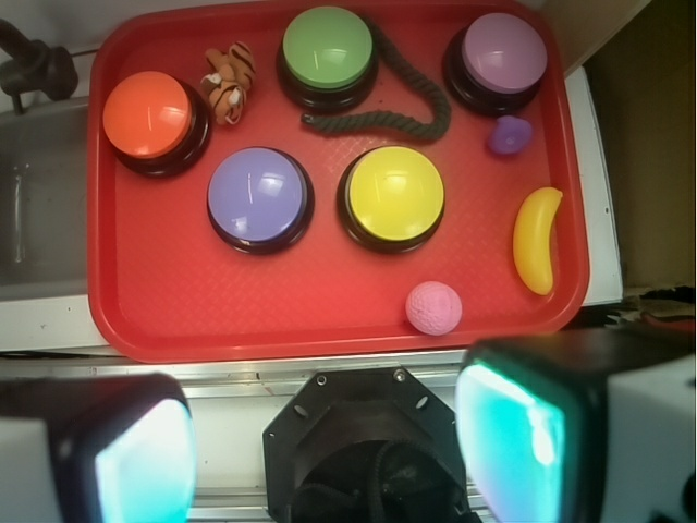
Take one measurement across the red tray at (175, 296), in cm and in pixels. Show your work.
Actual span ≈ 41.0 cm
Edges: (88, 188), (577, 164)
Span in pixels = √((577 - 88)² + (188 - 164)²) = 490 px
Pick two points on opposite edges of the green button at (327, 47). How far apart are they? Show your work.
Actual span ≈ 7.0 cm
Edges: (283, 47), (371, 47)
Span in pixels = 371 - 283 = 88 px
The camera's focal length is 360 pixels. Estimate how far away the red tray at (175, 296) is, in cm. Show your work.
Distance = focal length · actual span / span in pixels = 360 · 41.0 / 490 = 30.1 cm
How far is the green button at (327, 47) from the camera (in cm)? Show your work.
Distance = focal length · actual span / span in pixels = 360 · 7.0 / 88 = 28.6 cm
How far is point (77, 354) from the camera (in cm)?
29.8
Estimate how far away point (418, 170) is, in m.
0.270
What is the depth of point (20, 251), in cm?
30.5
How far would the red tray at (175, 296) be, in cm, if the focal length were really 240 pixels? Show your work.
Distance = focal length · actual span / span in pixels = 240 · 41.0 / 490 = 20.1 cm
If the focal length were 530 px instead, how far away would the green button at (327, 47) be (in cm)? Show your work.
Distance = focal length · actual span / span in pixels = 530 · 7.0 / 88 = 42.2 cm
